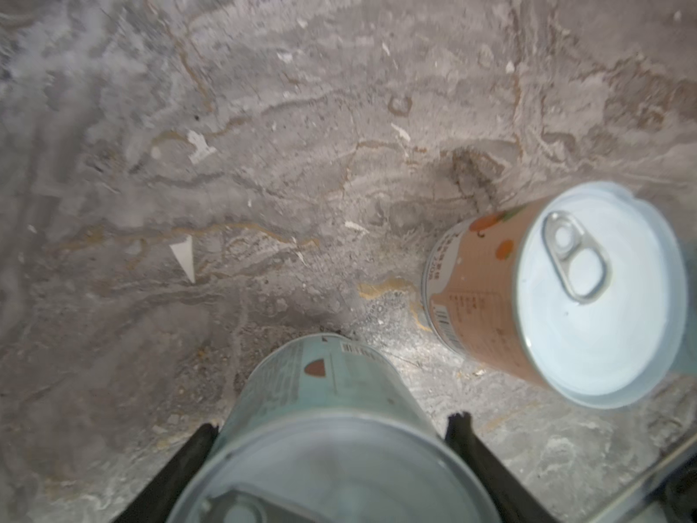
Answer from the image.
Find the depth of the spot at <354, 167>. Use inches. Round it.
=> 6 in
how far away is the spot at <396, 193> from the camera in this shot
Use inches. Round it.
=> 6 in
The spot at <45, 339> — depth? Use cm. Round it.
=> 12 cm
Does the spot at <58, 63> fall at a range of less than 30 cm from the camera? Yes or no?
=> yes
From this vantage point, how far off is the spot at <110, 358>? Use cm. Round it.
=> 12 cm
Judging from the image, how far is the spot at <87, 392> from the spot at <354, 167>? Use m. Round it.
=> 0.16 m
